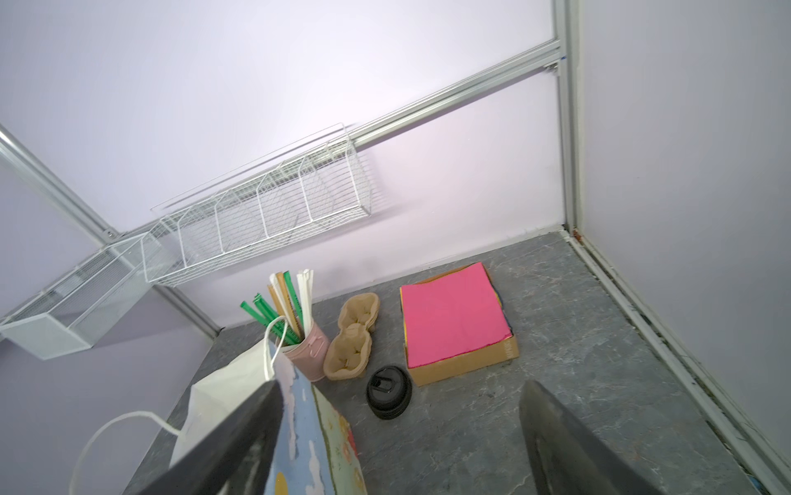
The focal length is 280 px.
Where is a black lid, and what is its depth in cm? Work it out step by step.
Pixel: (388, 390)
Edges: (369, 405), (408, 378)
Apparent span = sqrt((408 - 369)^2 + (405 - 378)^2) = 47 px
Actual span: about 8.6 cm
Depth = focal length * actual span / apparent span = 280 * 8.6 / 47 = 51.2 cm
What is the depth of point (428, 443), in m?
0.466
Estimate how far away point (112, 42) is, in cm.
54.4
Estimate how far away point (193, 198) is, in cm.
71.1
